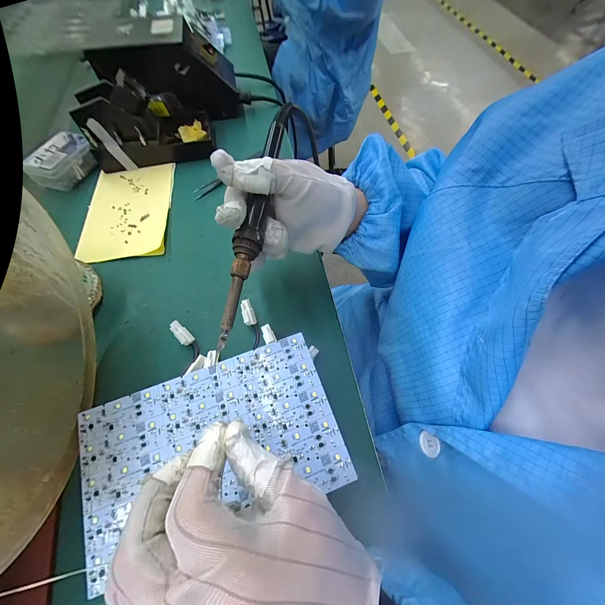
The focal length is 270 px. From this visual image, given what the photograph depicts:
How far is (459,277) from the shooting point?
199 mm

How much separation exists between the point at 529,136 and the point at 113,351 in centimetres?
38.0

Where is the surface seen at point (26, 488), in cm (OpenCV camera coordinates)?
(-17.3, 11.7, 17.1)

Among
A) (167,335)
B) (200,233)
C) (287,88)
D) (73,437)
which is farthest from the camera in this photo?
(287,88)

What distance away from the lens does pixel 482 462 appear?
0.165 m

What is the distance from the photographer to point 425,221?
218 mm

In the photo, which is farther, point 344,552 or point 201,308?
point 201,308

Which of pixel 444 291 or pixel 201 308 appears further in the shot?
pixel 201 308

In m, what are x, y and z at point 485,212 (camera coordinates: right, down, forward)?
(0.131, -0.064, 0.194)

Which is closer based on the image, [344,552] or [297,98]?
[344,552]

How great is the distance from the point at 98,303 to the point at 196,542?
275mm

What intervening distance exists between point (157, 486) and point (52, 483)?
4.71 inches

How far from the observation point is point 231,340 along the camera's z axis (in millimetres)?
271

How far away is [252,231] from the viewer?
0.191m

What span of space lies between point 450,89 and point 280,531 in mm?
2593

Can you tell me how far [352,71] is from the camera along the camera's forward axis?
0.867 metres

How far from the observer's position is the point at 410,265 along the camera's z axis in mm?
231

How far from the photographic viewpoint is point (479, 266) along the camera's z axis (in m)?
0.194

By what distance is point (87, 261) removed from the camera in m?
0.318

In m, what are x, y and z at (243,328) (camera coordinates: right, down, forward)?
(-0.059, 0.026, 0.274)

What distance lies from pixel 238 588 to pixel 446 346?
0.183 meters

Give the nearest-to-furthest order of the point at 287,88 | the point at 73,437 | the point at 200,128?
the point at 73,437 < the point at 200,128 < the point at 287,88

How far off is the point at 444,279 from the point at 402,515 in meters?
0.189
